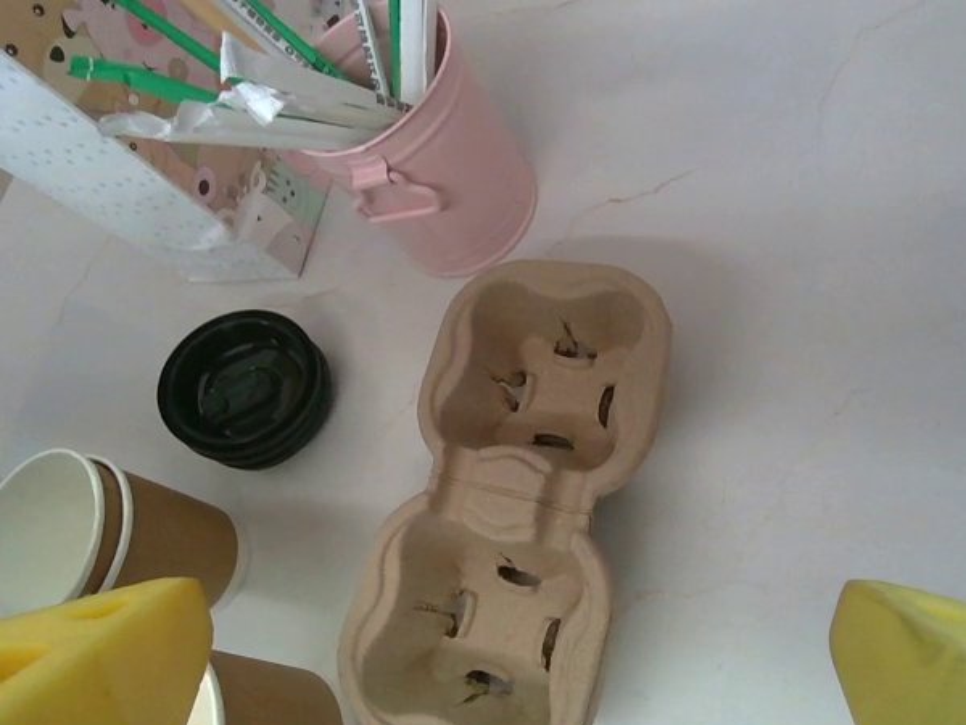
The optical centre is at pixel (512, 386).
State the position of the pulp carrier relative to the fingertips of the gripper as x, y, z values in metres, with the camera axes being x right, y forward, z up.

(0.000, 0.158, -0.024)

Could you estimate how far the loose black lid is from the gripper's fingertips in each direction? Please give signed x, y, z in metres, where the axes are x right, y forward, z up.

(-0.161, 0.284, 0.032)

